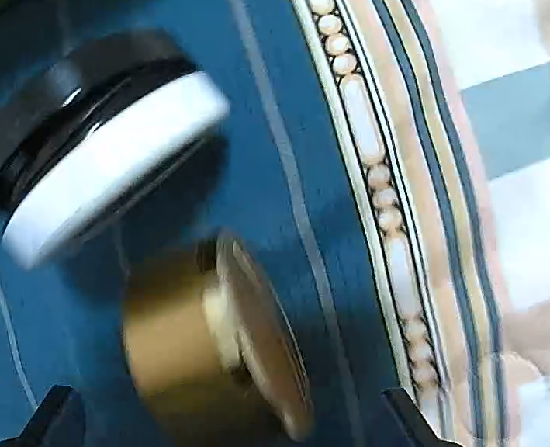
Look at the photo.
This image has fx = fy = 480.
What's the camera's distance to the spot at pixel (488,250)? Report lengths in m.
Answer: Around 0.142m.
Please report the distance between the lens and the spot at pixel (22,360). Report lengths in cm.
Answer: The spot at pixel (22,360) sits about 17.5cm away.
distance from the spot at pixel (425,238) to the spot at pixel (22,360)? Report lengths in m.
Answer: roughly 0.165m
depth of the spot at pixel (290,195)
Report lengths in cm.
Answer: I'd say 15.5cm.
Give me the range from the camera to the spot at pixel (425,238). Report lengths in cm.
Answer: Looks like 14.6cm.
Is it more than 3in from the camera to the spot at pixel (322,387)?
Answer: yep
